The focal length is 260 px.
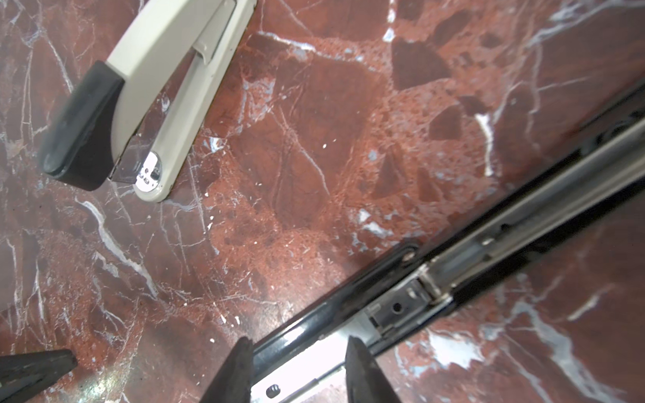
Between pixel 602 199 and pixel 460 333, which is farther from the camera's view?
pixel 460 333

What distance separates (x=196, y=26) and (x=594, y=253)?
0.709ft

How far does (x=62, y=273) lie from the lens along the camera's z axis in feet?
0.725

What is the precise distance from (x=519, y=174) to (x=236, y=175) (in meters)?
0.149

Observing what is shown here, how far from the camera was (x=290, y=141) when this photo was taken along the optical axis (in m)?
0.156

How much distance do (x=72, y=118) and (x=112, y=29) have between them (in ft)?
0.461

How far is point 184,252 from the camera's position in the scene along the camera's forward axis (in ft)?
0.586

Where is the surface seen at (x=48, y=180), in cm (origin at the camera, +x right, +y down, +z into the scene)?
(-27.1, -1.9, 23.1)

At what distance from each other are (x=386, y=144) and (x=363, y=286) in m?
0.069

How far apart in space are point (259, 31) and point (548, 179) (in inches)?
6.53

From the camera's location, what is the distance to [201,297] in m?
0.174

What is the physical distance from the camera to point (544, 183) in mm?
103

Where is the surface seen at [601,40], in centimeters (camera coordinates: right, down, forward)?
(11.1, -6.1, 11.8)

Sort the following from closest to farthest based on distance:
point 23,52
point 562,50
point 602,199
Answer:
point 602,199 → point 562,50 → point 23,52

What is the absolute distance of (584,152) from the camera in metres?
0.103

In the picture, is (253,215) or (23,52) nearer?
(253,215)

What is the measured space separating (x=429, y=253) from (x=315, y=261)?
62 millimetres

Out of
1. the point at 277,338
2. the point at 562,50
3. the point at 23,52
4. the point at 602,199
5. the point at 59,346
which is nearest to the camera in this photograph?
the point at 602,199

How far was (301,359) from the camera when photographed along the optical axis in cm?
12.1

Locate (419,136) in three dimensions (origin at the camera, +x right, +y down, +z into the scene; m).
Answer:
(0.047, -0.030, 0.136)

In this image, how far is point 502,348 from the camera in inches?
4.94

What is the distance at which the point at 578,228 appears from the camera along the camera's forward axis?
10.2 centimetres

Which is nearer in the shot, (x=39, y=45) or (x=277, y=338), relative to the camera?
(x=277, y=338)
